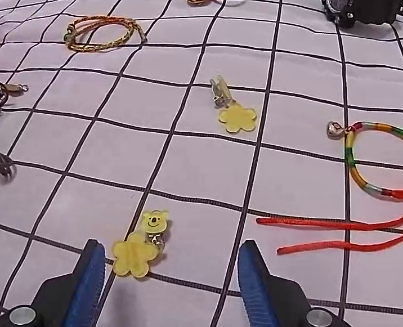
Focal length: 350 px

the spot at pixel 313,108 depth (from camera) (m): 0.187
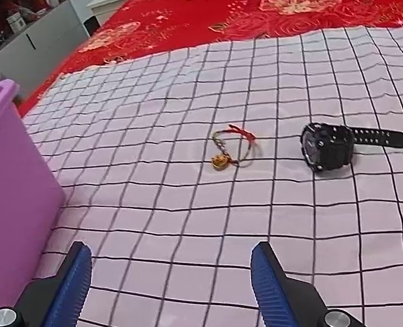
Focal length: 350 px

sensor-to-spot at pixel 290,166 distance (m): 0.408
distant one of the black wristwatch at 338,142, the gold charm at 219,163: gold charm
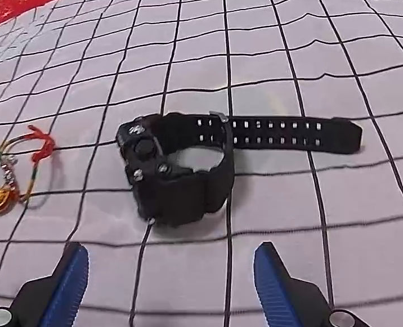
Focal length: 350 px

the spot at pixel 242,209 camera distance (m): 0.177
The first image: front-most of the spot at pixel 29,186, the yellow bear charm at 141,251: yellow bear charm at 141,251
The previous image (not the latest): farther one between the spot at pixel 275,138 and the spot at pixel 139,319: spot at pixel 275,138
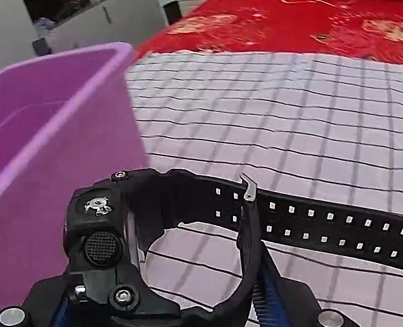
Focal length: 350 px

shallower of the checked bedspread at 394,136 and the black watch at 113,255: black watch
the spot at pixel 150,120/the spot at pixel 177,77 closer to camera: spot at pixel 150,120
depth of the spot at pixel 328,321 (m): 0.074
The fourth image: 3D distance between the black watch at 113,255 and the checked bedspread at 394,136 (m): 0.458
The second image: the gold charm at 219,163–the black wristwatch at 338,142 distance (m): 0.151
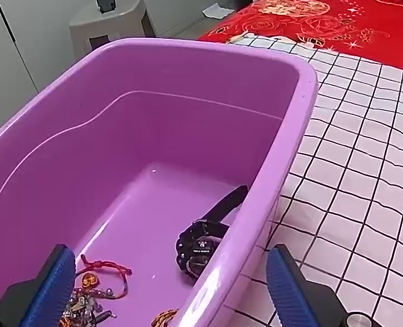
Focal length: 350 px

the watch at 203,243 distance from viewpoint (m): 0.369
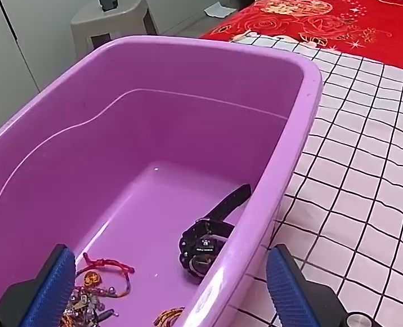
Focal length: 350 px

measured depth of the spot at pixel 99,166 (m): 0.404
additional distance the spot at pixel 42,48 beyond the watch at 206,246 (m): 1.037
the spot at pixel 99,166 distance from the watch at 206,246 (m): 0.160
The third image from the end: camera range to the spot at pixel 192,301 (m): 0.309
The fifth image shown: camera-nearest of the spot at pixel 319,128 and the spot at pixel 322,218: spot at pixel 322,218
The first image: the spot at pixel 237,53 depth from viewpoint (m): 0.221
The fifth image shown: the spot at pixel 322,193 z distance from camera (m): 0.412
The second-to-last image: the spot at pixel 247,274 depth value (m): 0.309
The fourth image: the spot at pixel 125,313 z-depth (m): 0.077
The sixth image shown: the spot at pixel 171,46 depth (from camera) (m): 0.355
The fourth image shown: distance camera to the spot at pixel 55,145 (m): 0.242
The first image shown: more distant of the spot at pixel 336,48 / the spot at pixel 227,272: spot at pixel 336,48
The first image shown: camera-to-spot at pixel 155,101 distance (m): 0.200
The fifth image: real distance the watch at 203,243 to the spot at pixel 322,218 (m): 0.144
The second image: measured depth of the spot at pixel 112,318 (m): 0.315
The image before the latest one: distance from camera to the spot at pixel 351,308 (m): 0.306
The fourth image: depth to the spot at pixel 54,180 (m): 0.259
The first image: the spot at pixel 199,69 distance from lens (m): 0.214
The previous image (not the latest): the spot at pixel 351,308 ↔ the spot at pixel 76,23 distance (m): 1.316
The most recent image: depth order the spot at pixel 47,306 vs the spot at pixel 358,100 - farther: spot at pixel 358,100
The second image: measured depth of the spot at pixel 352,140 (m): 0.370
